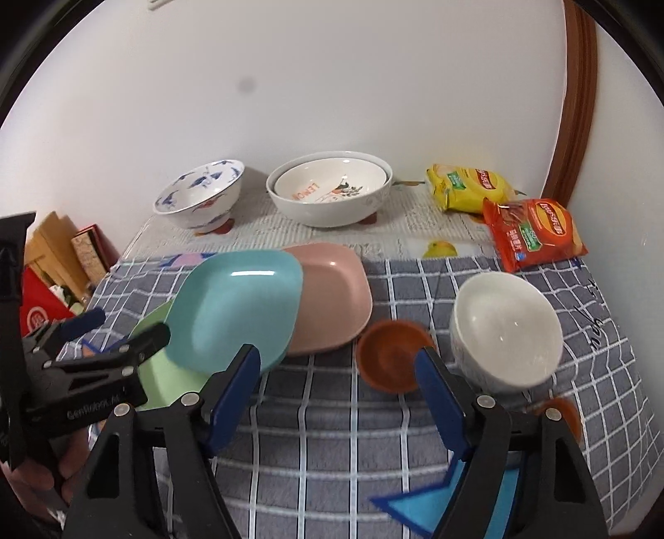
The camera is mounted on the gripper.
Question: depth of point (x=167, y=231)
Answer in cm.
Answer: 42.9 centimetres

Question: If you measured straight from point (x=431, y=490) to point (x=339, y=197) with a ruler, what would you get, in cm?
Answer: 42.1 centimetres

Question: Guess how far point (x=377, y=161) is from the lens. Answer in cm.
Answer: 39.8 centimetres

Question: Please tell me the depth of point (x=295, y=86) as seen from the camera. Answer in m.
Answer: 0.347 metres

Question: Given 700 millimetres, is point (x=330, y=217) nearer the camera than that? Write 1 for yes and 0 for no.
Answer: 1

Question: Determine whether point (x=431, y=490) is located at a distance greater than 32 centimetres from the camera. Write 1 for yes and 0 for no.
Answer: 0

